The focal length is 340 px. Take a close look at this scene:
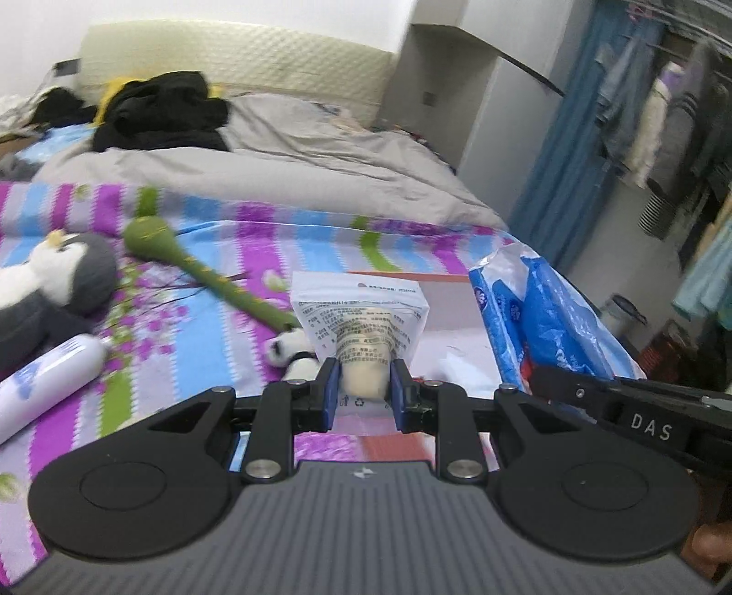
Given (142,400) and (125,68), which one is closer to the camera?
(142,400)

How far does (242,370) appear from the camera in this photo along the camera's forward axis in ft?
1.359

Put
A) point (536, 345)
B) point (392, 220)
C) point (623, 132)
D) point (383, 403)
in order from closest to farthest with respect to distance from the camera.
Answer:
point (383, 403), point (536, 345), point (392, 220), point (623, 132)

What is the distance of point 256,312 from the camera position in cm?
48.4

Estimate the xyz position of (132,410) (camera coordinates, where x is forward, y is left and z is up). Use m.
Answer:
(0.313, 0.272, -0.143)

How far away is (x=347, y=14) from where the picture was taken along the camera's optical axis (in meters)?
1.511

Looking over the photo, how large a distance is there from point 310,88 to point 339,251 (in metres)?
1.444

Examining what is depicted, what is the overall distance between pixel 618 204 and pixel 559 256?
0.590 metres

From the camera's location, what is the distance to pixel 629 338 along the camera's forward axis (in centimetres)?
176.7

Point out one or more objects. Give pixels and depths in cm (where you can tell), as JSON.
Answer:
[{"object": "penguin plush", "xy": [50, 284]}, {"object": "small panda plush", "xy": [293, 352], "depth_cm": 41.3}, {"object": "white spray can", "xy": [41, 380]}, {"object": "green long plush", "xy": [206, 274], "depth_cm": 50.5}, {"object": "clear plastic pouch", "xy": [361, 315]}, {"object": "wardrobe", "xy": [481, 114], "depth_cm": 173.3}]

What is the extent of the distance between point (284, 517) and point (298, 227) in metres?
0.654

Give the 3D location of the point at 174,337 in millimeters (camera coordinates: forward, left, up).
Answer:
(418, 265, -68)

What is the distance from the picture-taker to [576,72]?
5.569ft

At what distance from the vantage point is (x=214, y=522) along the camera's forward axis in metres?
0.041

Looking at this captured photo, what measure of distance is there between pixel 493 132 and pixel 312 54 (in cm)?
117.2

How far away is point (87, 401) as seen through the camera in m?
0.298

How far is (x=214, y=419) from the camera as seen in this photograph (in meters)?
0.073

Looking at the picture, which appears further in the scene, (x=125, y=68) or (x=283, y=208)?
(x=125, y=68)
